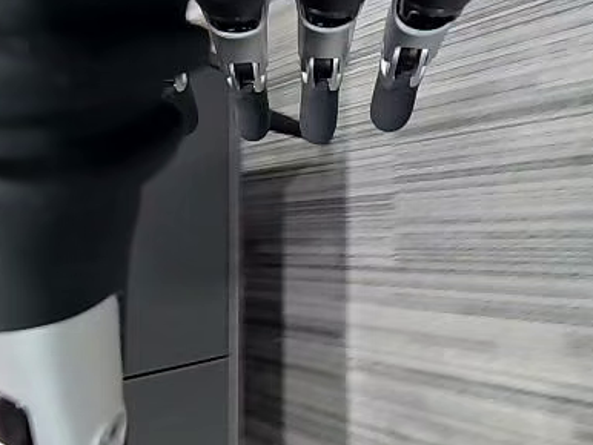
Query: How much distance separates the camera from the point at <386, 384>? Use m. Leave out the unit.
Result: 0.738
Query: How much distance separates the camera from the point at <142, 388>? Use m. Leave out the unit.
Result: 0.511
Query: How much distance separates the camera from the point at <469, 290>? Use m. Leave out the unit.
Result: 0.658
Query: How much distance separates the camera from the point at <576, 227>? Use m. Leave out the unit.
Result: 0.572
